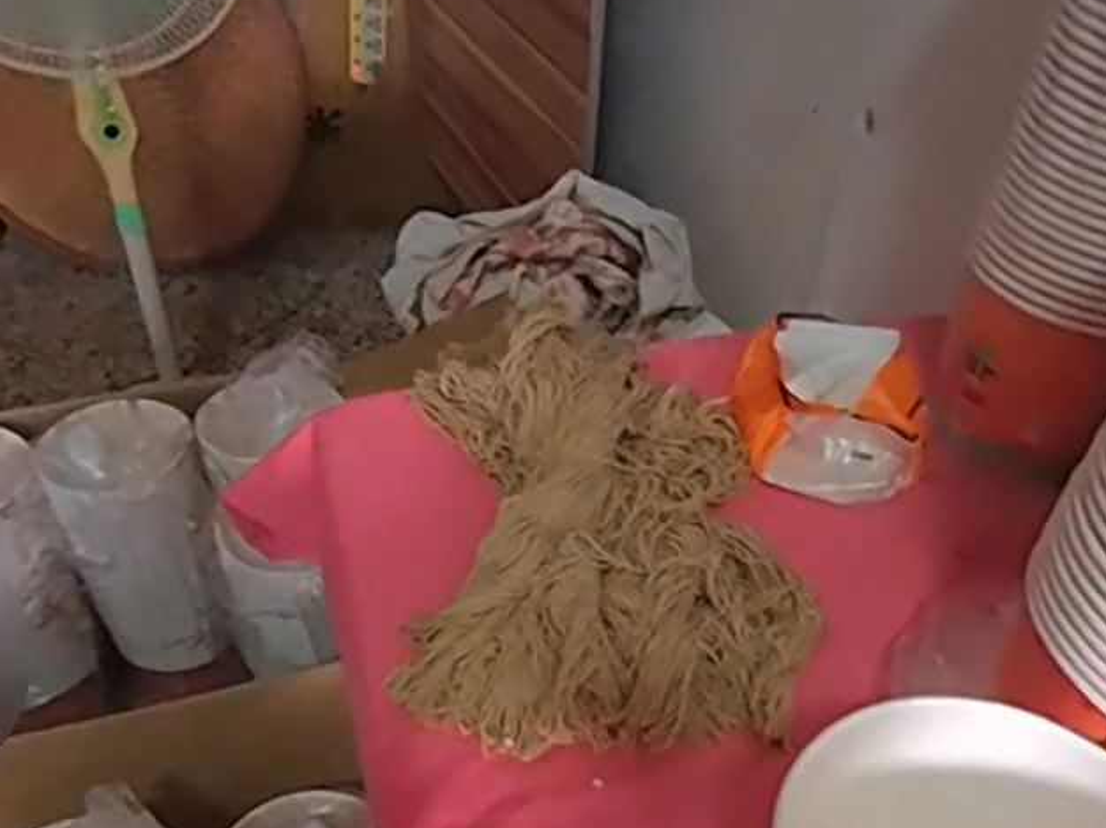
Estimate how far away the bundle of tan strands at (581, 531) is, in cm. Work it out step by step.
Edges: (528, 309), (528, 759)
Actual size: about 28.2 cm
Apparent size = 759 - 309 = 450 px
Focal length: about 1040 px
Distance from the camera = focal length * actual size / apparent size = 1040 * 28.2 / 450 = 65.2 cm
